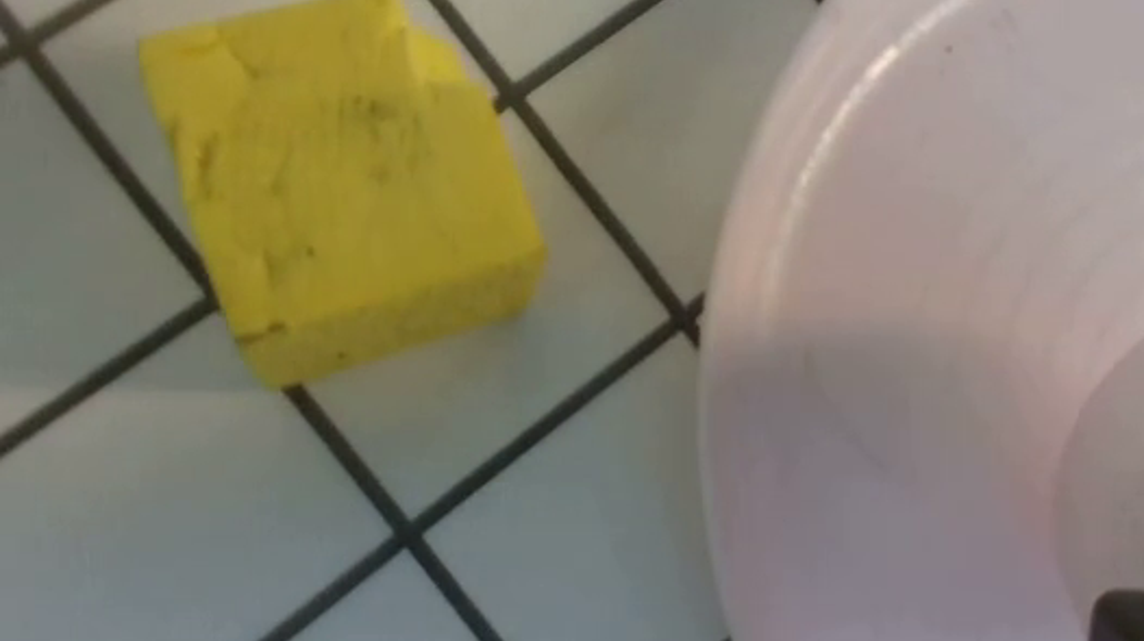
Right or left: which direction should I push the yellow block near (338,181) to widen its gap from the photo's centre line? left
Which half of the picture would contain the part of the plate near (914,257), right or left, after a flip that keeps the left and right edges where they are? right
From the middle of the image, which direction, left or right, should a sideways sweep go so that it meets the yellow block near (338,181) on its way to the border? left
